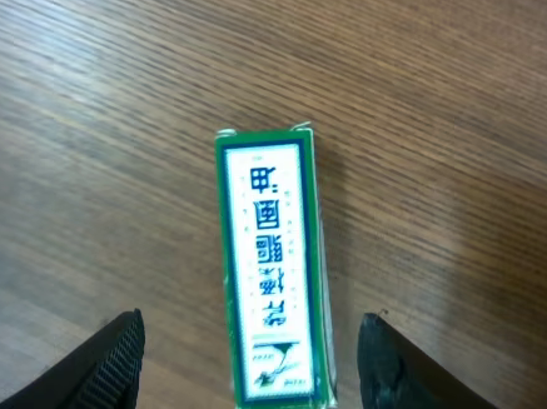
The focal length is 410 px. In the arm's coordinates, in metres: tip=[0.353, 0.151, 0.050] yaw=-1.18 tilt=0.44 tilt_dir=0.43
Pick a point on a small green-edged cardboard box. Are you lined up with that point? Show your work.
Small green-edged cardboard box: at (273, 270)
Spot straight below the gripper: (252, 294)
Gap right in the image ≈ 0.006 m
Gap up in the image ≈ 0.007 m
Image right, in the arm's axes = (cos(yaw), sin(yaw)) = (cos(-1.18), sin(-1.18)) = (0.381, -0.925)
Image up, in the arm's axes = (-sin(yaw), cos(yaw)) = (0.925, 0.381)
Move = gap right × image right + gap up × image up = 0.006 × (0.381, -0.925) + 0.007 × (0.925, 0.381) = (0.009, -0.003) m
Target = tip + move = (0.353, 0.151) + (0.009, -0.003) = (0.362, 0.148) m
Length of the move = √(0.009² + (-0.003)²) = 0.009 m
Lined up (within 0.02 m)? 0.009 < 0.02, so yes
